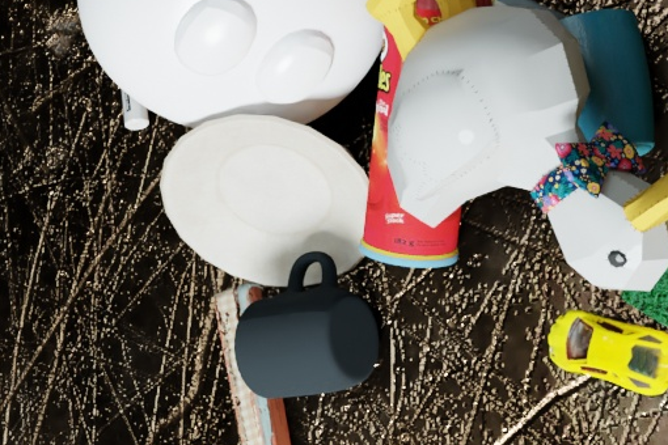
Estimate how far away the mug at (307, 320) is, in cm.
101.3
